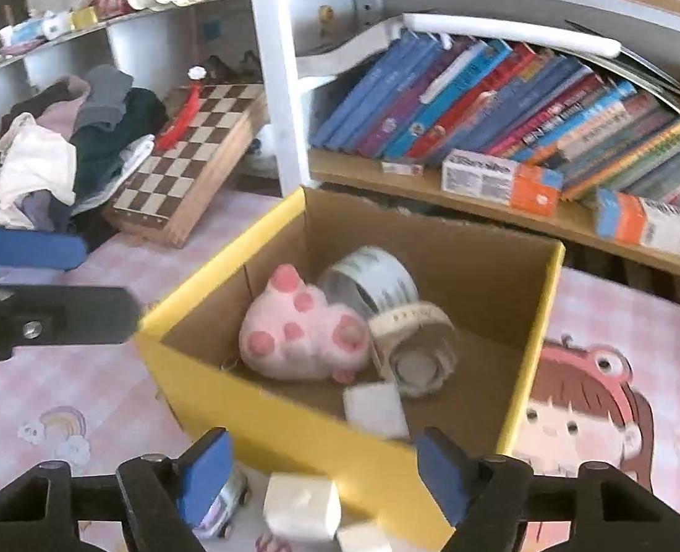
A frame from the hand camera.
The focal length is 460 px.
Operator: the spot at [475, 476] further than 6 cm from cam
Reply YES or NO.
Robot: YES
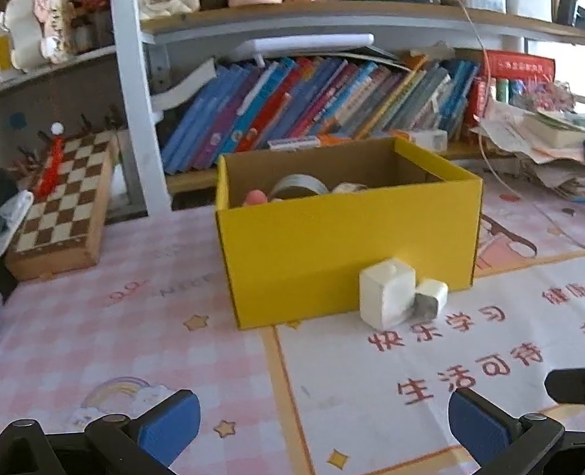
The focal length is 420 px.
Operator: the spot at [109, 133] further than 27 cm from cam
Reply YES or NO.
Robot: YES
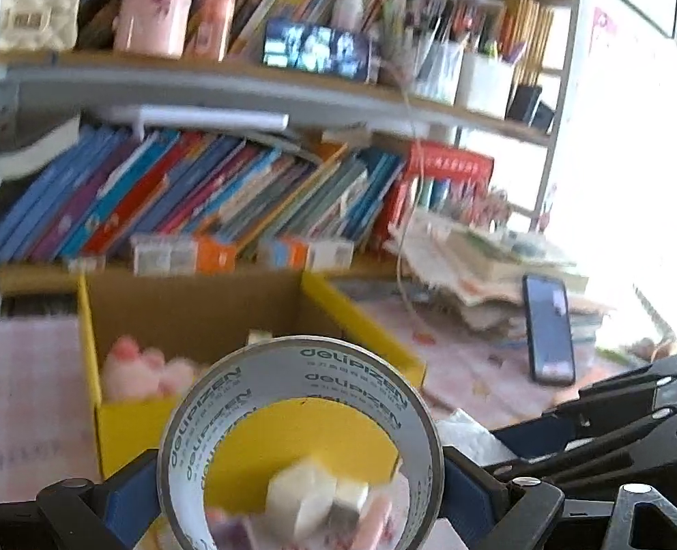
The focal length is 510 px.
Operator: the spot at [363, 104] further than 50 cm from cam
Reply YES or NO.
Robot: YES
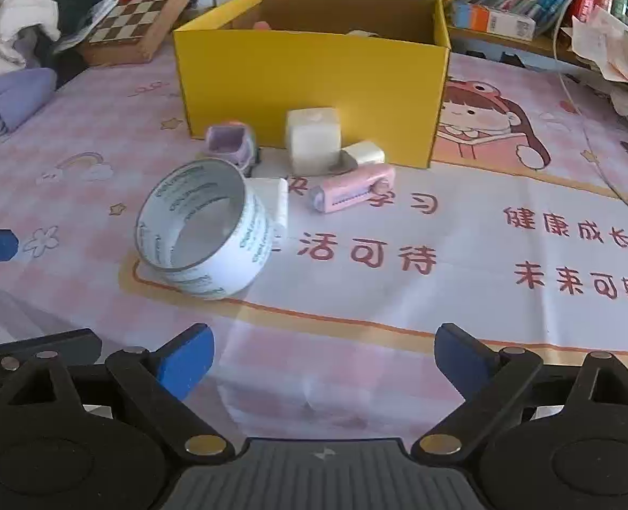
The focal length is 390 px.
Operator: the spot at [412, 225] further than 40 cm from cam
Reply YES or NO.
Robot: NO
